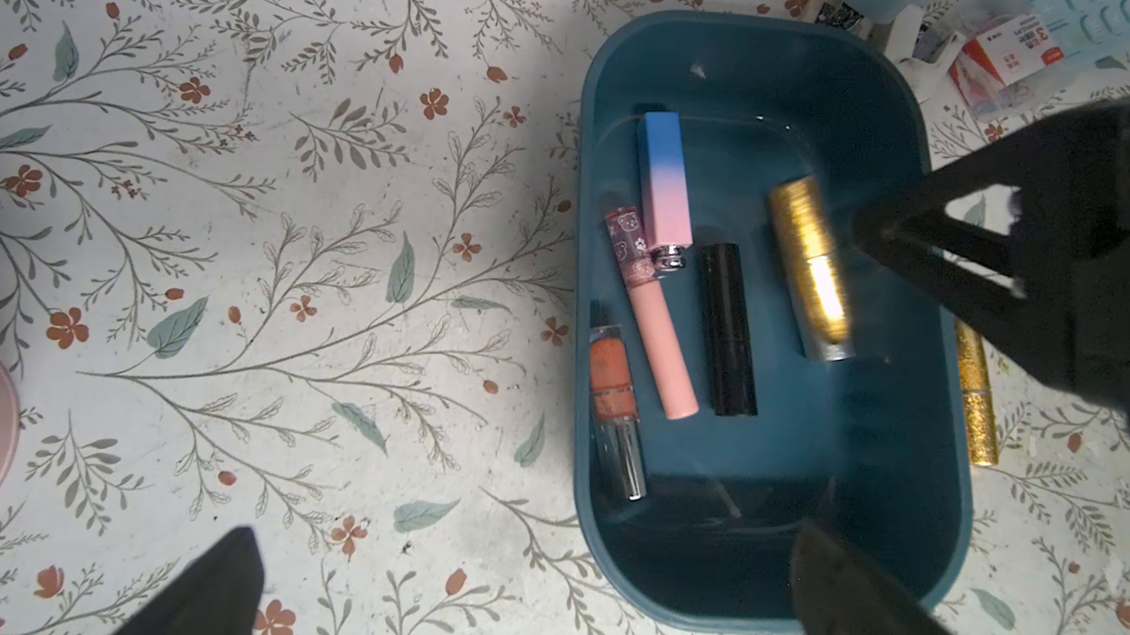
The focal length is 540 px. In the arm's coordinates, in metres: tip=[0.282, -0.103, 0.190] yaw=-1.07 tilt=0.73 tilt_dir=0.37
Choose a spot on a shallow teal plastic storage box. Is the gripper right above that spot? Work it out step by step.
Shallow teal plastic storage box: at (792, 102)
Spot straight below the gripper: (482, 452)
Offset right in the image ~ 0.168 m
Offset up in the image ~ 0.171 m
Image right, in the arm's axes = (cos(yaw), sin(yaw)) = (cos(-1.07), sin(-1.07)) = (0.480, -0.877)
Image up, in the arm's axes = (-sin(yaw), cos(yaw)) = (0.877, 0.480)
Move = offset right * image right + offset up * image up = 0.168 * (0.480, -0.877) + 0.171 * (0.877, 0.480) = (0.231, -0.065) m
New position = tip + move = (0.282, -0.103) + (0.231, -0.065) = (0.513, -0.168) m
Length of the move = sqrt(0.231**2 + (-0.065)**2) = 0.240 m
Lined up (within 0.02 m)? 0.240 >= 0.02, so no
